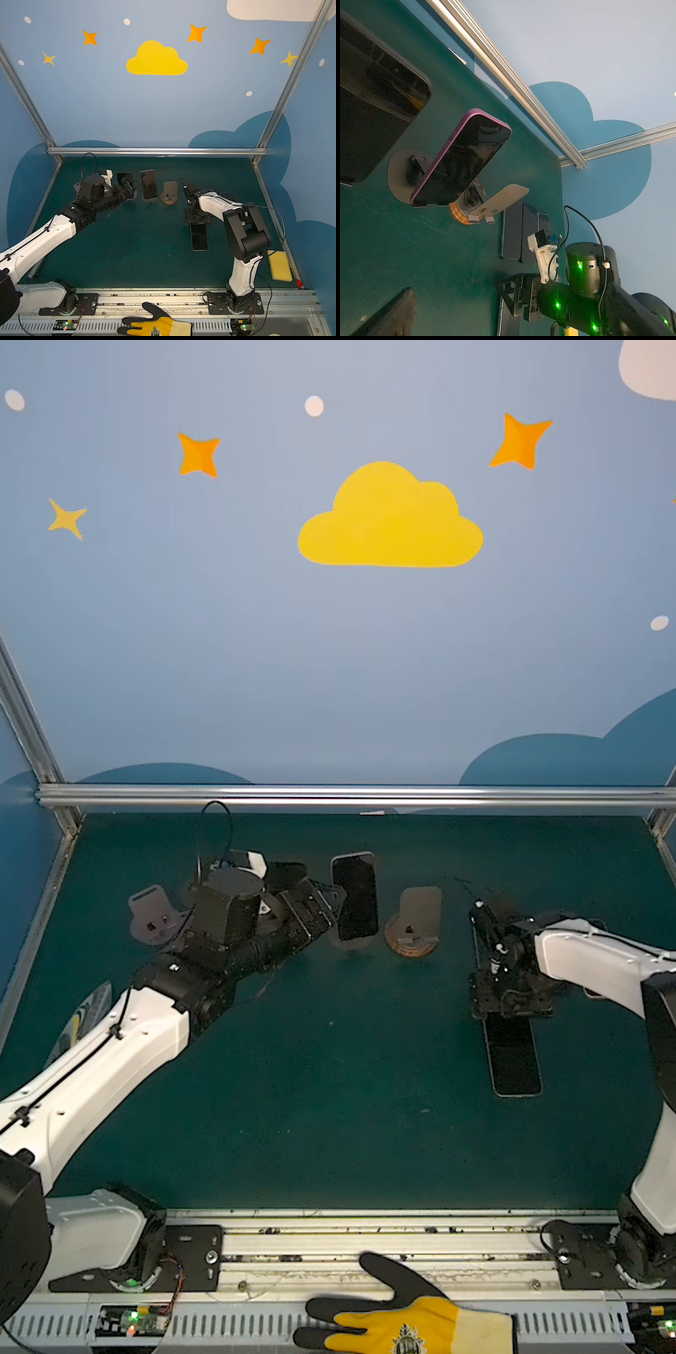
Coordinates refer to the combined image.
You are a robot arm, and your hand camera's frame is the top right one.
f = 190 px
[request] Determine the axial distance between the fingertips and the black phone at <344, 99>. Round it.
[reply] Close to 9 cm.
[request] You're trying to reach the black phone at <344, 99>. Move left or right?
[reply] Left for the black phone at <344, 99>.
